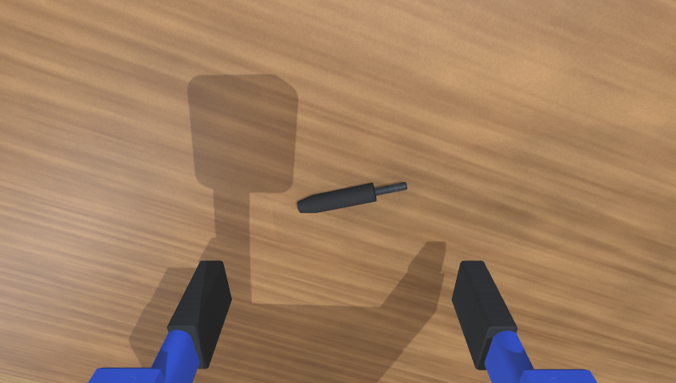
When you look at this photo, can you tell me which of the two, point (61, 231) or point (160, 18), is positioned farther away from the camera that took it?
point (61, 231)

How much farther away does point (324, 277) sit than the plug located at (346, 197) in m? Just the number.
0.038

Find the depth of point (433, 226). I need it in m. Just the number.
0.161

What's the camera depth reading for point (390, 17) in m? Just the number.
0.116

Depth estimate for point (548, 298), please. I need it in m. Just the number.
0.182

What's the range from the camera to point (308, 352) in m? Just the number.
0.223

